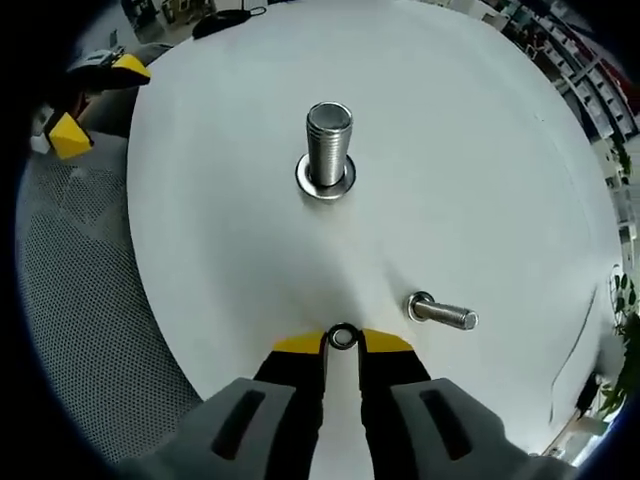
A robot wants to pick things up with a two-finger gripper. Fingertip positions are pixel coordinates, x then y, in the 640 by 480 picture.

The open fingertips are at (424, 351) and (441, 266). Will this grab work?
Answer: Yes

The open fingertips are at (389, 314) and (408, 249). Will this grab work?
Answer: No

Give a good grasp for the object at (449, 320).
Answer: [[428, 338], [447, 283]]

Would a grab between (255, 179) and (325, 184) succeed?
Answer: No

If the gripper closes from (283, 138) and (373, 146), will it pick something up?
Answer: Yes

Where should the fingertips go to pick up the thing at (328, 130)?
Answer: [[287, 157], [365, 159]]

